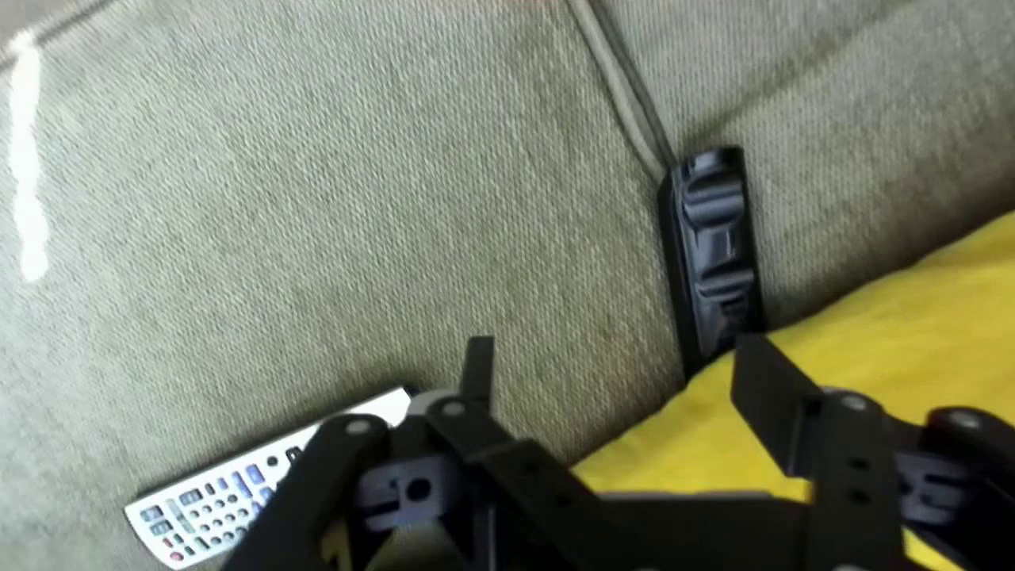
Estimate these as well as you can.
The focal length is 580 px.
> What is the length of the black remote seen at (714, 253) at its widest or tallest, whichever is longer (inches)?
4.0 in end to end.
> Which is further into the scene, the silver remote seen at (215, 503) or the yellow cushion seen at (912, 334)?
The silver remote is more distant.
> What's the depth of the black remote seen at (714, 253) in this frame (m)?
Somewhere near 0.291 m.
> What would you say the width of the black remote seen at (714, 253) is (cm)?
I'd estimate 4.2 cm.
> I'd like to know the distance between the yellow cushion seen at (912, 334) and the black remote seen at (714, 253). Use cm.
It comes to 9.0 cm.
